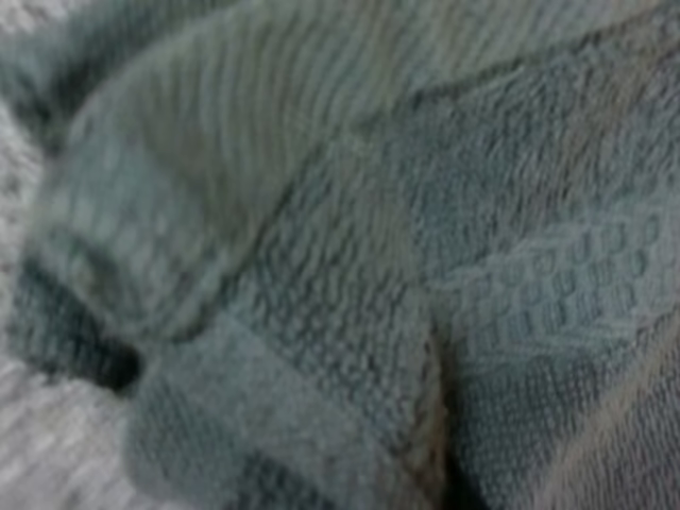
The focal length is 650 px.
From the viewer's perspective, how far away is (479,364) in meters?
0.107

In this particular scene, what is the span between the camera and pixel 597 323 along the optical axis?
0.110 meters

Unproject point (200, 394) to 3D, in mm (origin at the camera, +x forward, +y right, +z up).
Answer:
(91, -21, -18)

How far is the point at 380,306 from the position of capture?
97 millimetres

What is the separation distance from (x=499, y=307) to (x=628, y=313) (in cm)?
2.2

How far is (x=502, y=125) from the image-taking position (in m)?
0.108

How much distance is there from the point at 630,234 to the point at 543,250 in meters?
0.015

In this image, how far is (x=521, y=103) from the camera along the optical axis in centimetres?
10.8

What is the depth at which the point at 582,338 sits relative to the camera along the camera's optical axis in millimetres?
110

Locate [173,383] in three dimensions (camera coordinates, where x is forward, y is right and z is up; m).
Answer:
(0.092, -0.025, -0.017)

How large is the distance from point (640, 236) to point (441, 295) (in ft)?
0.116

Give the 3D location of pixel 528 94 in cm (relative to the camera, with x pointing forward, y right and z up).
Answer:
(10.7, 2.9, 2.8)

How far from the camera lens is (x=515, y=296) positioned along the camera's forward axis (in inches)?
4.25

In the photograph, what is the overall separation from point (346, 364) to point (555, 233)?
44 mm

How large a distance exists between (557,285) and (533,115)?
29 mm

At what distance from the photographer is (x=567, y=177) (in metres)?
0.111

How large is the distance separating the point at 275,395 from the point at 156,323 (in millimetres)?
19

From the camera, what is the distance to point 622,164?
112 millimetres
